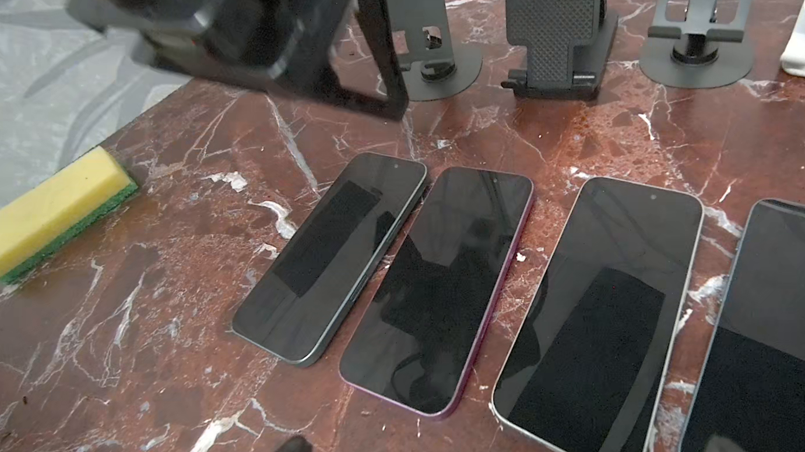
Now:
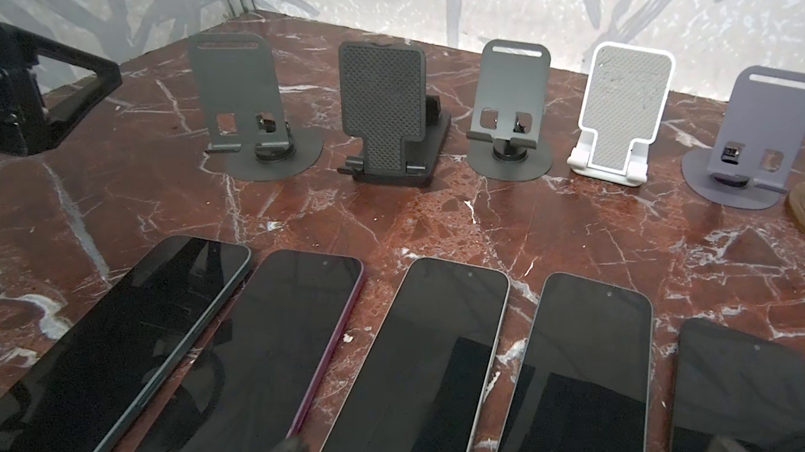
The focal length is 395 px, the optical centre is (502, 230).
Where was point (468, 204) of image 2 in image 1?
[644, 118]
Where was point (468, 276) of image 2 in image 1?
[651, 199]
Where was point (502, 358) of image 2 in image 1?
[694, 294]
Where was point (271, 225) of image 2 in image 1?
[440, 143]
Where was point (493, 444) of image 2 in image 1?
[687, 387]
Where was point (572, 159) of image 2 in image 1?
[787, 54]
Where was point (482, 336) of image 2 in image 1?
[670, 268]
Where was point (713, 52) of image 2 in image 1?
out of view
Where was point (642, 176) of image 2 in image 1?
out of view
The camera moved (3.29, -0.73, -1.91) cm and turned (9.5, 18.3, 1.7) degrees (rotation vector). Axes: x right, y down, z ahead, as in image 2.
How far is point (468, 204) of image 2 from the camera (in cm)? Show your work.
Match in image 1: (644, 118)
Lens distortion: small
Corrected for the turn = (644, 118) rotated by (-9.5, -18.3, -1.7) degrees = (508, 189)
Disparity in x = 508 - 468 = 40 px
Pixels from centre = 508 - 502 = 6 px
Depth = (focal length * move right - pixels from centre * move ahead) / disparity = (395 * 3.29 - 6 * (-1.91)) / 40 = (1299.55 - (-11.46)) / 40 = 1311.01 / 40 = 32.8 cm
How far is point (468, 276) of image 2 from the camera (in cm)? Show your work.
Match in image 1: (651, 199)
Lens distortion: small
Corrected for the turn = (651, 199) rotated by (-9.5, -18.3, -1.7) degrees = (518, 263)
Disparity in x = 518 - 468 = 50 px
Pixels from centre = 518 - 502 = 16 px
Depth = (focal length * move right - pixels from centre * move ahead) / disparity = (395 * 3.29 - 16 * (-1.91)) / 50 = (1299.55 - (-30.56)) / 50 = 1330.11 / 50 = 26.6 cm
